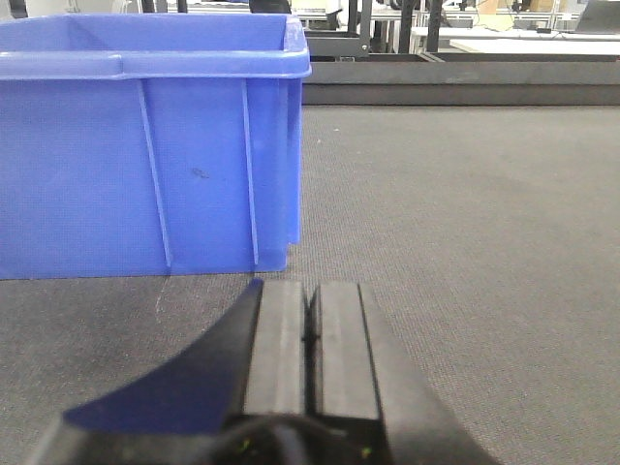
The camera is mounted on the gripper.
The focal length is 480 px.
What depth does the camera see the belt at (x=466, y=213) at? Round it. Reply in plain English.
Estimated at 50 cm.
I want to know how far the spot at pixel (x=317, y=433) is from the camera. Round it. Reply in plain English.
Roughly 7 cm from the viewpoint.
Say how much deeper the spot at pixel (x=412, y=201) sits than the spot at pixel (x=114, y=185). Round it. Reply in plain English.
The spot at pixel (x=412, y=201) is 19 cm farther back.
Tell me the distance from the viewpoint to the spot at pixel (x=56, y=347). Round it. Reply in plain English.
It's 31 cm away.
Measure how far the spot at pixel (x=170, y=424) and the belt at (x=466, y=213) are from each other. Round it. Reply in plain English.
Roughly 48 cm.
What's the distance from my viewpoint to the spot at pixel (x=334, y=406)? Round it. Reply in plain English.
Somewhere near 8 cm.
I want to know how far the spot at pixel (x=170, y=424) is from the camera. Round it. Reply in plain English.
Its depth is about 7 cm.
